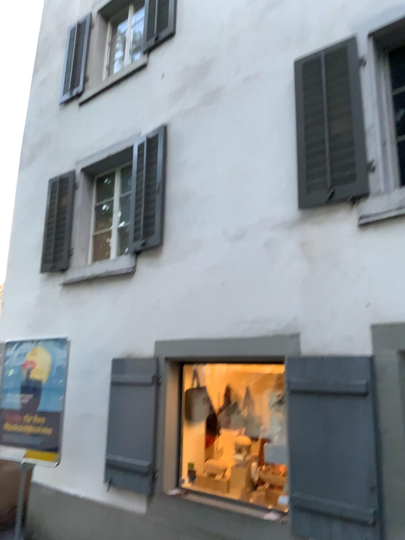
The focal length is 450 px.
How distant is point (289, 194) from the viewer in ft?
12.5

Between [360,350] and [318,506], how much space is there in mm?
1073

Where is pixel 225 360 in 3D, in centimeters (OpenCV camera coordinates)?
(21, 86, 403)

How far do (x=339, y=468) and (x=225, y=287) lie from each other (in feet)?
5.60

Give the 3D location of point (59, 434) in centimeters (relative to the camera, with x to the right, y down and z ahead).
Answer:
(-145, 173, 460)

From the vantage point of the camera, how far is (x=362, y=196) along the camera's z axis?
3.38 metres

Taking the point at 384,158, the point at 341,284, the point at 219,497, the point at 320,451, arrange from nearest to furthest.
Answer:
the point at 320,451
the point at 341,284
the point at 384,158
the point at 219,497

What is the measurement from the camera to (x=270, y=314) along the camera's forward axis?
3.67m

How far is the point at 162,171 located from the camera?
488cm

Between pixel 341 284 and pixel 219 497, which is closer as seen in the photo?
pixel 341 284

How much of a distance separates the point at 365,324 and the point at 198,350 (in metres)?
1.55

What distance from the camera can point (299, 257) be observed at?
11.8 ft

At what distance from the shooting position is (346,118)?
3527 mm

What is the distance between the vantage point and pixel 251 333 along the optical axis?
3.75 metres

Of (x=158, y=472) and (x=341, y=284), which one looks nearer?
(x=341, y=284)

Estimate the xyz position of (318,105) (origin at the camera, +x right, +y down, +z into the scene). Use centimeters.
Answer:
(96, -130, 370)

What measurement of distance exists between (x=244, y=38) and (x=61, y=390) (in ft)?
13.3

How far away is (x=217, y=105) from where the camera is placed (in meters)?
4.62

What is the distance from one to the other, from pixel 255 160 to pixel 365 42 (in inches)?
50.3

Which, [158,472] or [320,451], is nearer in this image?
[320,451]

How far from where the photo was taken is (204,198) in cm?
447

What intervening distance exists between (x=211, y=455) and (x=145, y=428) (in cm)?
73

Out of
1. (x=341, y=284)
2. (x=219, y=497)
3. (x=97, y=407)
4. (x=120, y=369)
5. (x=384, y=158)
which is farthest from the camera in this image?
(x=97, y=407)
